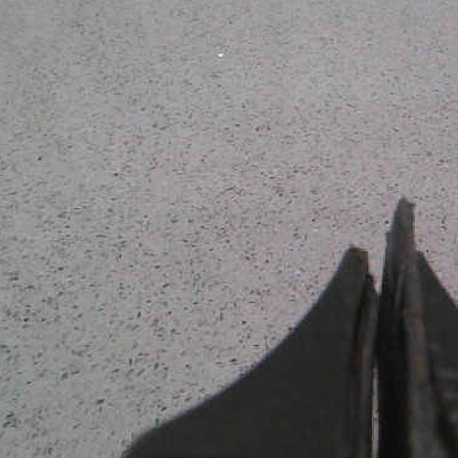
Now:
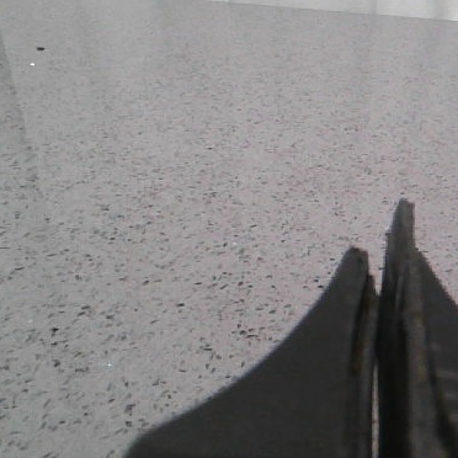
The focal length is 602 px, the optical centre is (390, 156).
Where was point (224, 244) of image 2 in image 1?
[135, 313]
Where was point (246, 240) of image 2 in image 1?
[157, 304]
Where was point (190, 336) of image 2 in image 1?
[108, 438]
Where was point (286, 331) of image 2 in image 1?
hidden
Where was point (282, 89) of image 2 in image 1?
[188, 68]
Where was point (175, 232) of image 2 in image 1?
[85, 301]
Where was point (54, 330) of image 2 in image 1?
out of view
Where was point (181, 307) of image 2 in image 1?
[98, 401]
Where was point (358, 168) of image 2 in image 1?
[268, 186]
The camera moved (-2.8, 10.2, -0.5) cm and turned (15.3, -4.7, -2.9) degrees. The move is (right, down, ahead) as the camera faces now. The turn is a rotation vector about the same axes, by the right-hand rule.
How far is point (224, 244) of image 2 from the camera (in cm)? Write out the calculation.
Match in image 1: (135, 313)
Lens distortion: small
Without the rotation = (135, 313) rotated by (-15.3, 4.7, 2.9) degrees = (155, 480)
Parallax in y = 480 - 244 = 236 px
Pixels from centre = 480 - 156 = 324 px
Depth = (focal length · move down - pixels from centre · move ahead) / parallax = (602 · 10.2 - 324 · (-0.5)) / 236 = (6140.4 - (-162)) / 236 = 6302.4 / 236 = 26.7 cm
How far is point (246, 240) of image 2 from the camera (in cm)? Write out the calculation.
Match in image 1: (157, 304)
Lens distortion: small
Without the rotation = (157, 304) rotated by (-15.3, 4.7, 2.9) degrees = (179, 471)
Parallax in y = 471 - 240 = 231 px
Pixels from centre = 471 - 156 = 315 px
Depth = (focal length · move down - pixels from centre · move ahead) / parallax = (602 · 10.2 - 315 · (-0.5)) / 231 = (6140.4 - (-157.5)) / 231 = 6297.9 / 231 = 27.3 cm
